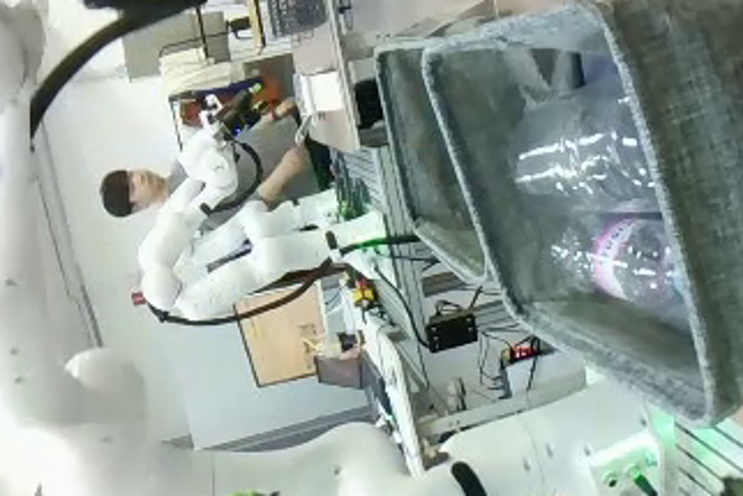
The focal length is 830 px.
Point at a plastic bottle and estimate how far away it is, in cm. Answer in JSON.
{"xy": [580, 151], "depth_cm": 52.3}
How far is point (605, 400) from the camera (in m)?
0.99
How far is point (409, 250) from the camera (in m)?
2.33
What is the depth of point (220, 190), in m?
2.42
